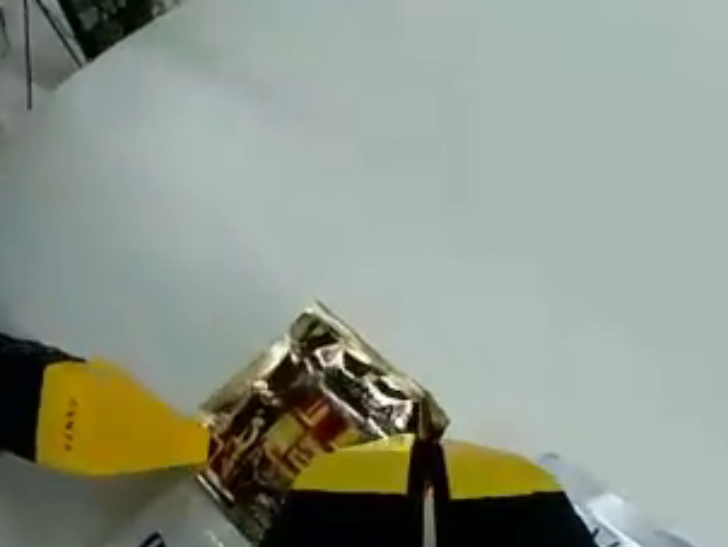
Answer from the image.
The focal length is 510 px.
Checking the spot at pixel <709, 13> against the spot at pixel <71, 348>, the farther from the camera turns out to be the spot at pixel <709, 13>.
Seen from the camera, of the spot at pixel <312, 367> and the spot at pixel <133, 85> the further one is the spot at pixel <133, 85>.
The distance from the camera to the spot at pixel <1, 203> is 27.8 cm.
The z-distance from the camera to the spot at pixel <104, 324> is 20.0 cm.
